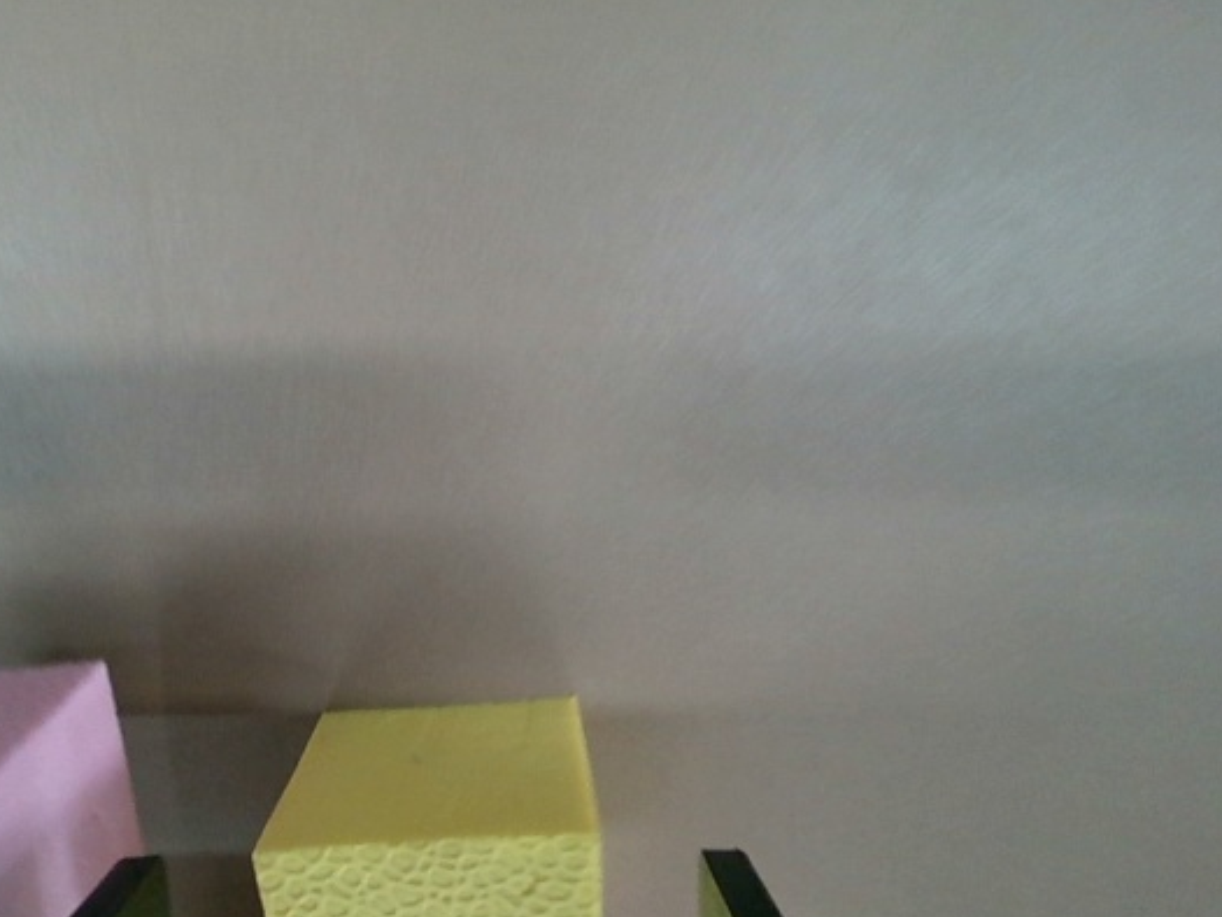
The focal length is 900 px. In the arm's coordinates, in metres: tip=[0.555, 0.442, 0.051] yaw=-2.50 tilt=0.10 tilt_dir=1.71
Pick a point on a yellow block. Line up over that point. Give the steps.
Yellow block: pixel (429, 852)
Spot straight below the gripper: (434, 869)
Error right in the image: about 0.000 m
Error up in the image: about 0.008 m
Image right, in the arm's axes = (cos(yaw), sin(yaw)) = (cos(-2.50), sin(-2.50)) = (-0.801, -0.598)
Image up, in the arm's axes = (-sin(yaw), cos(yaw)) = (0.598, -0.801)
Move = error right * image right + error up * image up = 0.000 * (-0.801, -0.598) + 0.008 * (0.598, -0.801) = (0.005, -0.006) m
Goal = tip + move = (0.555, 0.442) + (0.005, -0.006) = (0.560, 0.436) m
Length of the move = sqrt(0.005^2 + (-0.006)^2) = 0.008 m
Already lined up (within 0.02 m)? 0.008 < 0.02, so yes
